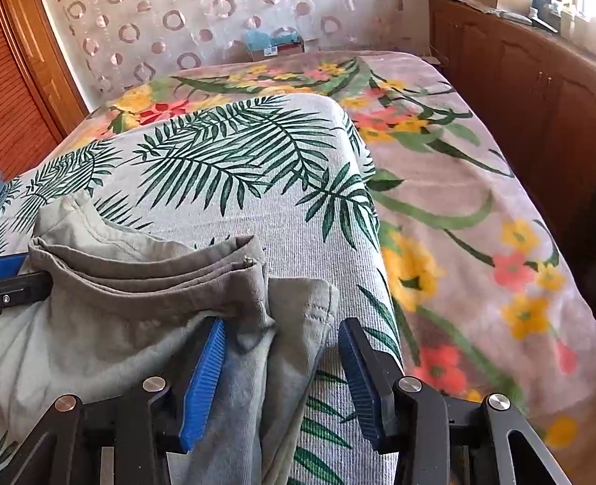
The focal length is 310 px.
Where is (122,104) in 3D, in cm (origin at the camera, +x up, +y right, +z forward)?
(57.0, -70.6, 104.1)

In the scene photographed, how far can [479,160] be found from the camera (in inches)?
23.57

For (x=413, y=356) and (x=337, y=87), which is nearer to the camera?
(x=413, y=356)

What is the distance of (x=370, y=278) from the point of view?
6.22 inches

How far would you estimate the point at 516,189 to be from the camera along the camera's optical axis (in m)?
0.53

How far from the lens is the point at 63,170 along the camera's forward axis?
1.017 ft

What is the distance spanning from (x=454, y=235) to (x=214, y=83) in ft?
3.40

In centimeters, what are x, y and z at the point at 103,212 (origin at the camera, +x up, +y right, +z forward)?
(2.7, -16.5, 23.0)

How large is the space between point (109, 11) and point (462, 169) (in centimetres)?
213.1

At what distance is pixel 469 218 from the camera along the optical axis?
19.46 inches

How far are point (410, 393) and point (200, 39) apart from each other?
81.93 inches

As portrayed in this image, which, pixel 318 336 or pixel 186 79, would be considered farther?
pixel 186 79

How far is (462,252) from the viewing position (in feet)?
1.48

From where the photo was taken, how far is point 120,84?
67.88 inches

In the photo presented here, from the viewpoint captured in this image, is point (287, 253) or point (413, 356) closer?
point (287, 253)

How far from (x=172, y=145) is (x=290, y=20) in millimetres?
1748

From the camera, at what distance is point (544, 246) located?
0.43m

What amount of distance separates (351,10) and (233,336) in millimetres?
1950

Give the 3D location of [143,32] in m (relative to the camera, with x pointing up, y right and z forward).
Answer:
(1.343, -0.951, 1.475)

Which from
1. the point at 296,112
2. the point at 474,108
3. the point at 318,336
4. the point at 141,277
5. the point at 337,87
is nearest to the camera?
the point at 318,336

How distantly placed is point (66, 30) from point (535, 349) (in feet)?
8.67

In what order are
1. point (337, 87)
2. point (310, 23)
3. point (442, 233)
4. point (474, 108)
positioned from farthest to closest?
1. point (310, 23)
2. point (474, 108)
3. point (337, 87)
4. point (442, 233)

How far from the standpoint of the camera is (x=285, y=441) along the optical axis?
10.2cm
